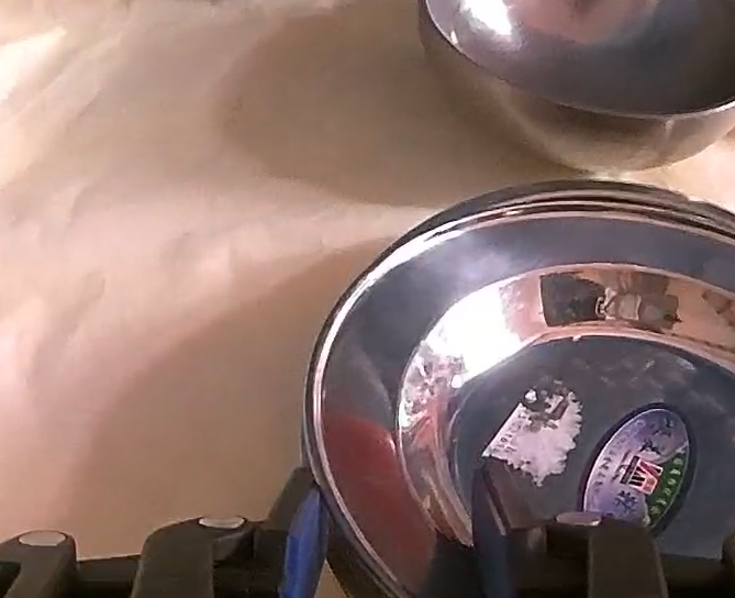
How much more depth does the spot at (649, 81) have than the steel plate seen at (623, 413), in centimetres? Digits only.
8.7
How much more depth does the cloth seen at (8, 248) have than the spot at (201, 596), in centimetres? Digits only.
17.0
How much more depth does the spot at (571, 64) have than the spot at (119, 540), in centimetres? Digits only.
8.9
